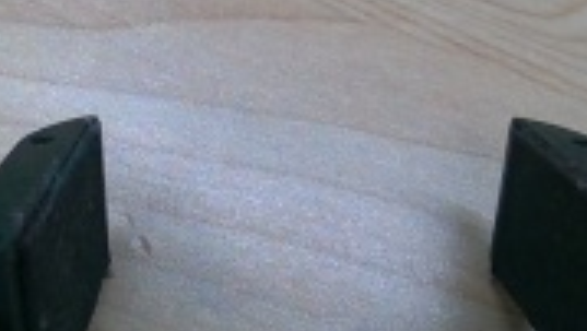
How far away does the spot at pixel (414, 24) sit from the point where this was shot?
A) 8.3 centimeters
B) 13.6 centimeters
B
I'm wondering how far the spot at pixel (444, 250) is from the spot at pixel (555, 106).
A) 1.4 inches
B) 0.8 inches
A
